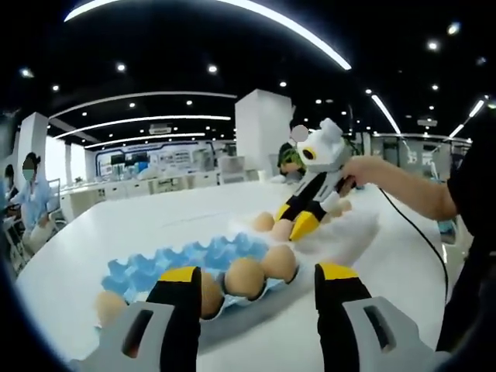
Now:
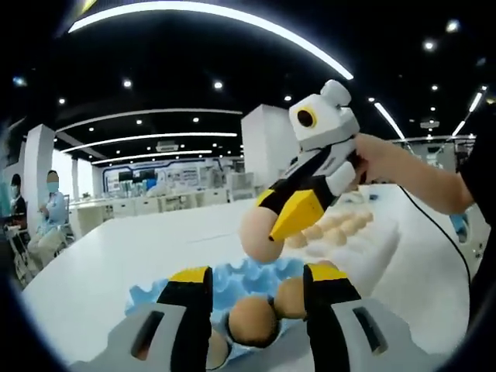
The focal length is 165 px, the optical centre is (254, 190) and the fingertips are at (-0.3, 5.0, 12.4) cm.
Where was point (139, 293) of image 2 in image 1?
[116, 266]
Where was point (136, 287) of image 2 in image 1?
[115, 261]
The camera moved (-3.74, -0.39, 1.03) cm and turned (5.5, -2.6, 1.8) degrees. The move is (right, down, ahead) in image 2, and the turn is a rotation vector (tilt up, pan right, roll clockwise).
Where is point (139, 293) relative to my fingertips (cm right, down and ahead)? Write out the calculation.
Same point in image 1: (116, 266)
Lens distortion: too large to triangulate
Depth by eye: about 14.2 cm
Right of the camera: about -14.9 cm
Down from the camera: about 13.4 cm
From the fingertips = (right, down, depth) - fingertips = (-14.9, 13.4, 14.2) - (-0.3, 5.0, 12.4) = (-14.6, 8.4, 1.8) cm
Would closing now pinch that exact spot? no
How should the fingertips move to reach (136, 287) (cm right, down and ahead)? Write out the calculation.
Same point in image 1: (115, 261)
Lens distortion: too large to triangulate
Depth by eye: about 14.9 cm
Right of the camera: about -15.7 cm
Down from the camera: about 13.0 cm
From the fingertips = (right, down, depth) - fingertips = (-15.7, 13.0, 14.9) - (-0.3, 5.0, 12.4) = (-15.4, 8.0, 2.5) cm
Would closing now pinch that exact spot? no
